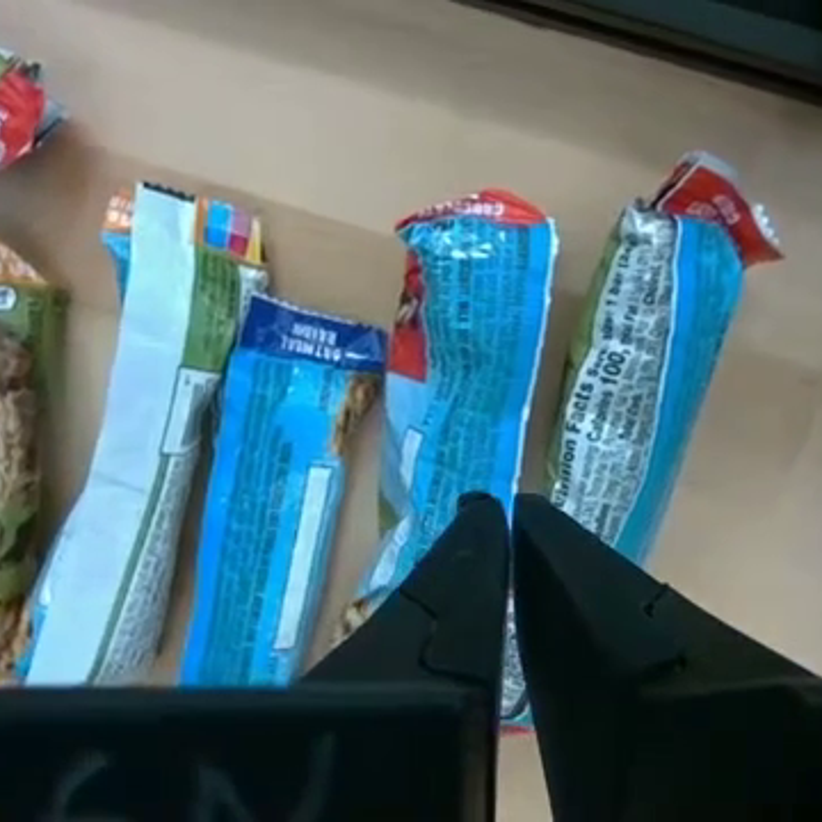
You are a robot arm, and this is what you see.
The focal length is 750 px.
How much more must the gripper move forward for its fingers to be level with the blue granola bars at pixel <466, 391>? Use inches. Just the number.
1.8
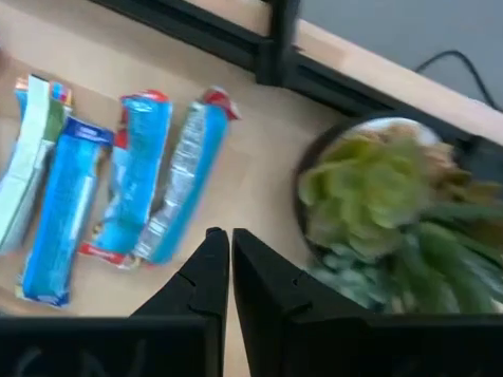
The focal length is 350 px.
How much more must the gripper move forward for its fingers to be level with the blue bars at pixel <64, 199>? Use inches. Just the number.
4.4
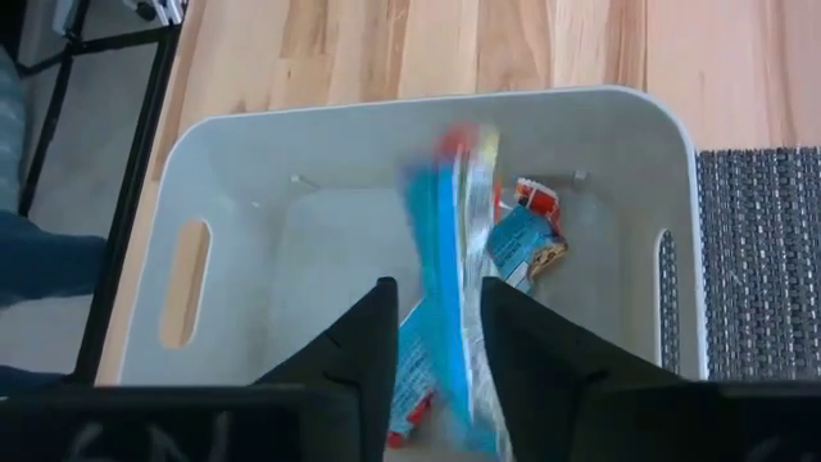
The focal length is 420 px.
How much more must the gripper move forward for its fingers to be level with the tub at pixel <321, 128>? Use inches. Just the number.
3.2
